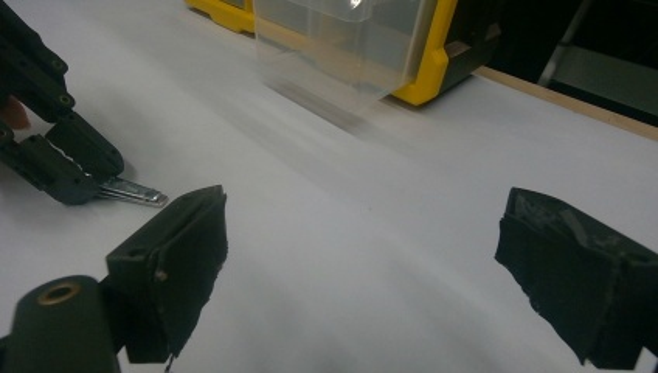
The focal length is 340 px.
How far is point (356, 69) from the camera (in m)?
0.232
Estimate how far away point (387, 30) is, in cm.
22.9
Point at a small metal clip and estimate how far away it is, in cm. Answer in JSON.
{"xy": [120, 190], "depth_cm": 19.3}
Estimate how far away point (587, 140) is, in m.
0.303
